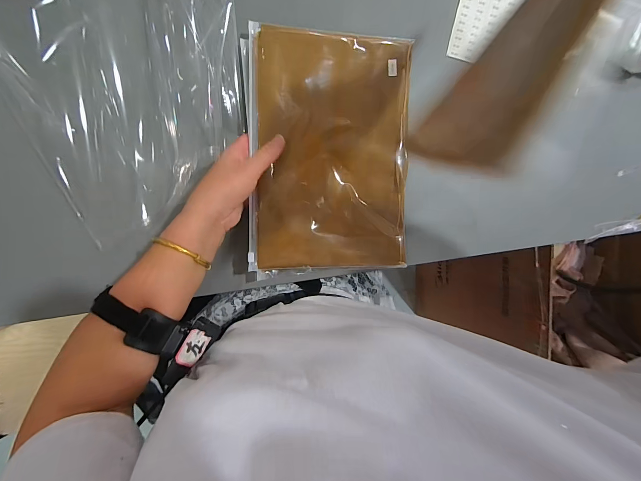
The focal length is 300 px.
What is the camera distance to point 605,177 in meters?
0.438

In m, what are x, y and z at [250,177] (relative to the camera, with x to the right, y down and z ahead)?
(-0.077, -0.068, 0.324)

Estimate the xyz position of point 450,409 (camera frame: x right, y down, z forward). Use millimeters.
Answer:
(82, 106, 187)

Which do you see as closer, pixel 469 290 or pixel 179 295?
pixel 179 295

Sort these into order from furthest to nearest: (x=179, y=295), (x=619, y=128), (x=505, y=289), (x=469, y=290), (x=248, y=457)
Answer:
(x=469, y=290) > (x=505, y=289) > (x=619, y=128) > (x=179, y=295) > (x=248, y=457)

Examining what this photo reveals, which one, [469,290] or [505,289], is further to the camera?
[469,290]

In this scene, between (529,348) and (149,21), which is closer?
(149,21)

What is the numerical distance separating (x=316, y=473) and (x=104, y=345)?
0.216m

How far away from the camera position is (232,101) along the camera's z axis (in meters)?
0.358

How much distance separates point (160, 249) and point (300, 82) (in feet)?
0.815

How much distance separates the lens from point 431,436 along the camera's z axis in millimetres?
180

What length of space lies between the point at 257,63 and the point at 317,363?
1.101 feet

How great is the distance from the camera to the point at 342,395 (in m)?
0.219

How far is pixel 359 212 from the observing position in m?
0.385

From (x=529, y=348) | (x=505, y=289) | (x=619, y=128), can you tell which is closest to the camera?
(x=619, y=128)

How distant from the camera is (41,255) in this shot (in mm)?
427

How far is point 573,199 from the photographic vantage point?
1.449ft

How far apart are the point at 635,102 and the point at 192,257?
603 mm

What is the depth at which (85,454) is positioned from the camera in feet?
0.719

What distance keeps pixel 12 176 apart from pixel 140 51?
0.261m

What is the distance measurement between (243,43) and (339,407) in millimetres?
399

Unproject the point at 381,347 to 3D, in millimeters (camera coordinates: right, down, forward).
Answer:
(47, 82, 229)

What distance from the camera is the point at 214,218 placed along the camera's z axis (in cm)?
30.6
